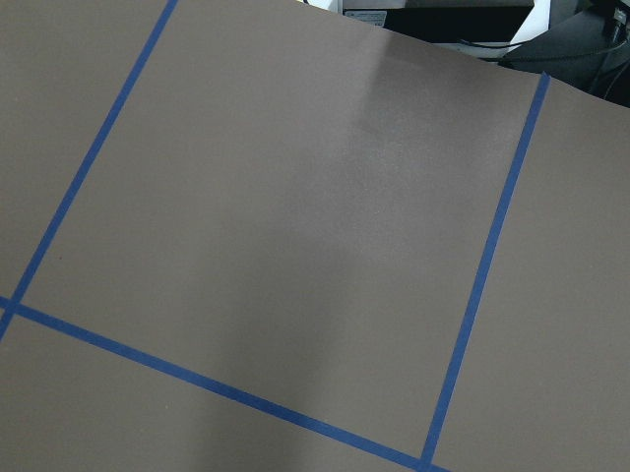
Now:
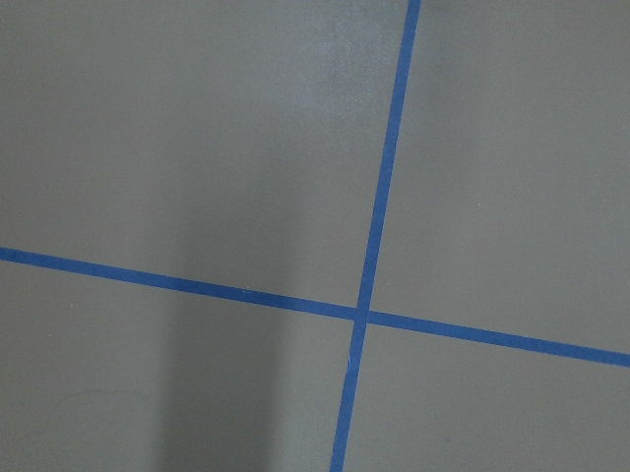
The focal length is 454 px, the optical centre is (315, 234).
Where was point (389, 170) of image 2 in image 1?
[465, 337]
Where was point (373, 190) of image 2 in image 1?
[449, 353]
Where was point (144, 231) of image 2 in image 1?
[243, 351]
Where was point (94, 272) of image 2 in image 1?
[191, 380]
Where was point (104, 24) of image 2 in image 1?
[244, 167]
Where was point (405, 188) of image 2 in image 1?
[477, 356]
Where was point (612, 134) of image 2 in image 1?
out of view
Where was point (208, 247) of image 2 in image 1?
[296, 376]
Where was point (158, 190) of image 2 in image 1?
[262, 317]
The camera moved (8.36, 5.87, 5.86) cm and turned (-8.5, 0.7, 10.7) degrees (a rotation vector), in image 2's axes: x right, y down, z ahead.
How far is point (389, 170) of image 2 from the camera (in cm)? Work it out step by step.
In image 1: (465, 337)
Lens distortion: small
Without the rotation = (465, 337) rotated by (8.5, -0.7, -10.7) degrees = (466, 240)
Shift in x = 466 - 389 = 77 px
Pixels from centre = 466 - 315 = 151 px
Depth = (focal length · move right - pixels from centre · move ahead) / shift = (454 · 8.36 - 151 · 5.86) / 77 = (3795.44 - 884.86) / 77 = 2910.58 / 77 = 37.8 cm
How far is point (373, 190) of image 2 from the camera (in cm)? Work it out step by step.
In image 1: (449, 353)
Lens distortion: small
Without the rotation = (449, 353) rotated by (8.5, -0.7, -10.7) degrees = (453, 258)
Shift in x = 453 - 373 = 80 px
Pixels from centre = 453 - 315 = 138 px
Depth = (focal length · move right - pixels from centre · move ahead) / shift = (454 · 8.36 - 138 · 5.86) / 80 = (3795.44 - 808.68) / 80 = 2986.76 / 80 = 37.3 cm
